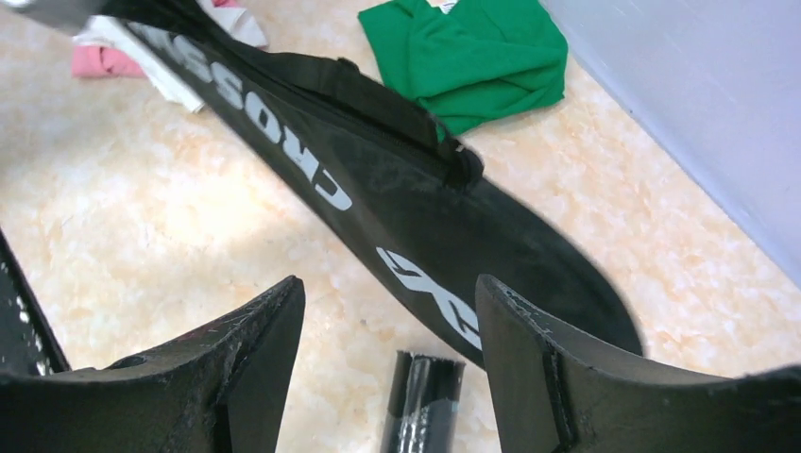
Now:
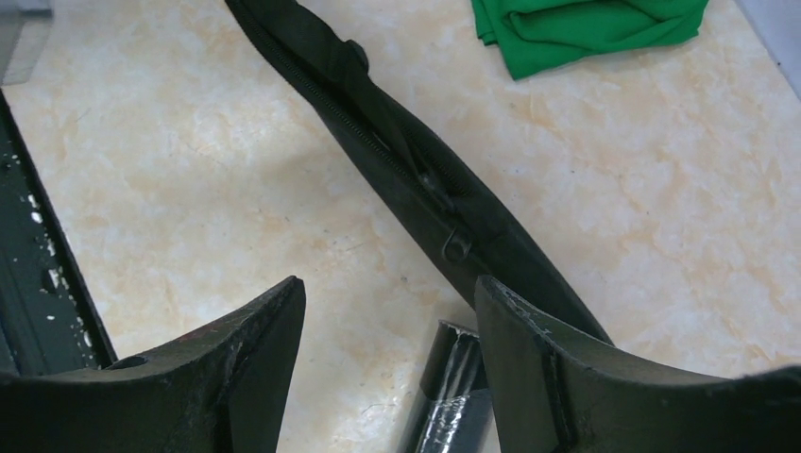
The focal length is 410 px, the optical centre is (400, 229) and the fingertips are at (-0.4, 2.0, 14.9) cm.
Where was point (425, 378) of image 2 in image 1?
[391, 401]
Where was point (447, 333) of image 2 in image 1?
[404, 358]
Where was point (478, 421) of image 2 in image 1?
[442, 429]
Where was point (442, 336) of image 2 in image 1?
[400, 362]
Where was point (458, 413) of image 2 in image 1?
[424, 424]
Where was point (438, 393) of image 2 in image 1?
[403, 410]
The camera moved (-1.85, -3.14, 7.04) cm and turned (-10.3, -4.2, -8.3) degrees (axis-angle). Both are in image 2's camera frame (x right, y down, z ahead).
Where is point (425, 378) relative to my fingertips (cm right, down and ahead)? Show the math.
In image 1: (391, 401)
Lens distortion: small
With the camera's turn undone = (391, 401) rotated by (10.3, 4.2, 8.3) degrees = (402, 319)
Disparity in y = 319 - 378 = -59 px
Pixels from centre = 319 - 229 = 90 px
Depth = (focal length * move down - pixels from centre * move ahead) / disparity = (410 * (-3.14) - 90 * 7.04) / (-59) = (-1287.4 - 633.6) / (-59) = -1921 / (-59) = 32.6 cm
Right of the camera = (x - centre x) * depth / focal length = (425 - 400) * 32.6 / 410 = 2.0 cm
Down from the camera = (y - centre y) * depth / focal length = (378 - 229) * 32.6 / 410 = 11.8 cm
From the fingertips = (right, down, depth) - fingertips = (2.0, 11.8, 32.6) - (-0.4, 2.0, 14.9) = (2.4, 9.8, 17.7) cm
Is that point where the fingertips would close? no
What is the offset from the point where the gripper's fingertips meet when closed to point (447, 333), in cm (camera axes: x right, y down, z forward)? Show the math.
In image 1: (404, 358)
Lens distortion: small
With the camera's turn undone = (404, 358) rotated by (10.3, 4.2, 8.3) degrees = (421, 282)
Disparity in y = 282 - 333 = -51 px
Pixels from centre = 282 - 229 = 53 px
Depth = (focal length * move down - pixels from centre * move ahead) / disparity = (410 * (-3.14) - 53 * 7.04) / (-51) = (-1287.4 - 373.12) / (-51) = -1660.52 / (-51) = 32.6 cm
Right of the camera = (x - centre x) * depth / focal length = (447 - 400) * 32.6 / 410 = 3.7 cm
Down from the camera = (y - centre y) * depth / focal length = (333 - 229) * 32.6 / 410 = 8.3 cm
From the fingertips = (right, down, depth) - fingertips = (3.7, 8.3, 32.6) - (-0.4, 2.0, 14.9) = (4.1, 6.3, 17.7) cm
Is that point where the fingertips would close? no
